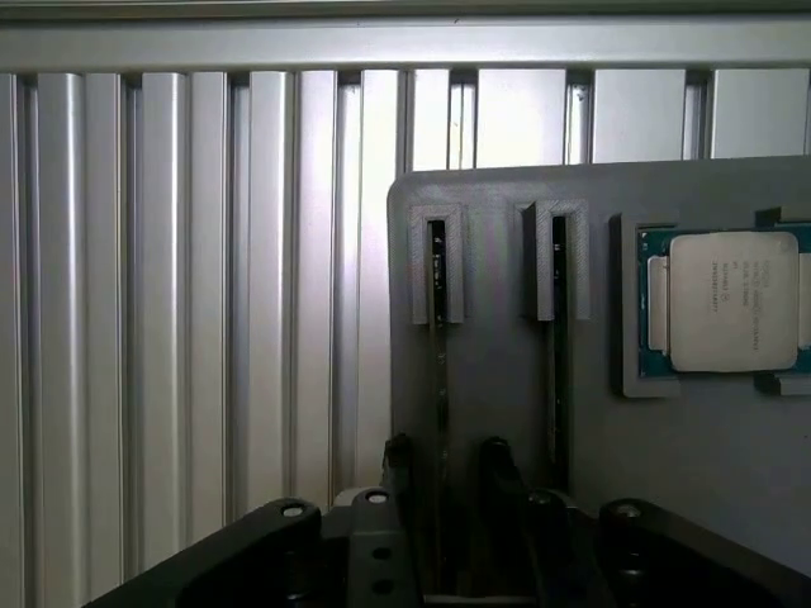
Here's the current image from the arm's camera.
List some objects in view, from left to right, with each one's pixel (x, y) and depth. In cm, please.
1. gray plastic tray: [730, 455], 16.3 cm
2. silver computer processor: [734, 295], 14.7 cm

